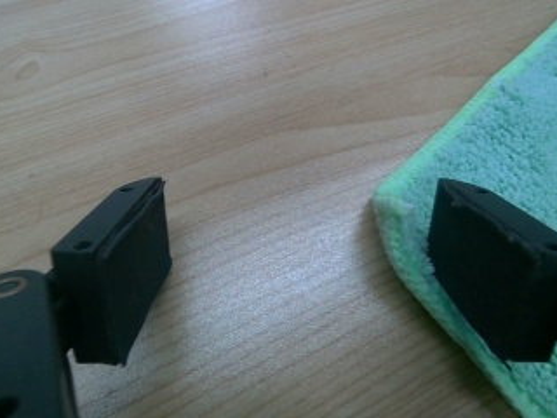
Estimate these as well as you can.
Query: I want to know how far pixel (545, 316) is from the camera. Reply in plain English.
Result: The distance between the lens and pixel (545, 316) is 6.5 cm.
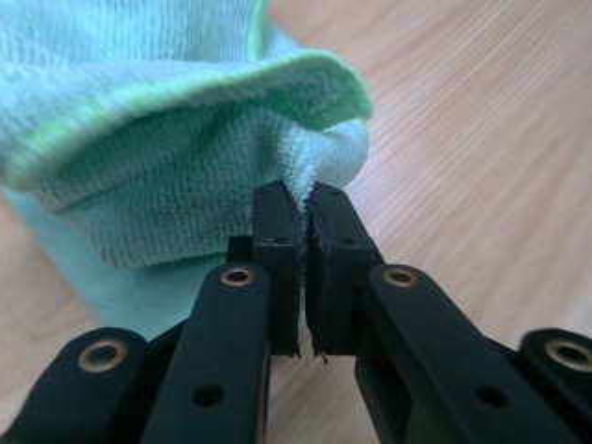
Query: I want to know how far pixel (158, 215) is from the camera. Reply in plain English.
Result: The distance between the lens and pixel (158, 215) is 10.4 cm.
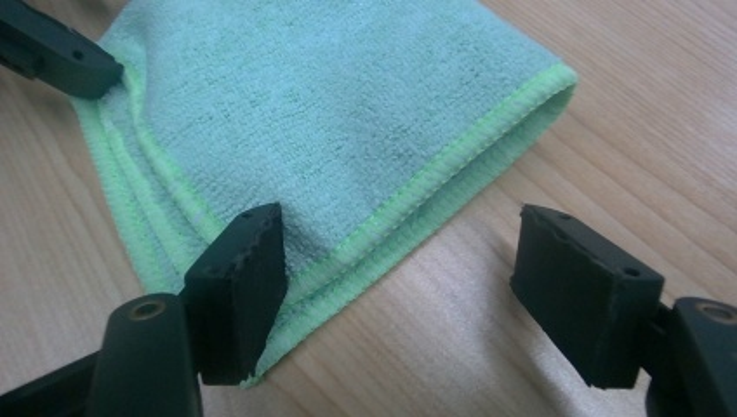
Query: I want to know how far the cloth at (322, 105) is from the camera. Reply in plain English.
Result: The distance between the lens and the cloth at (322, 105) is 9.9 cm.
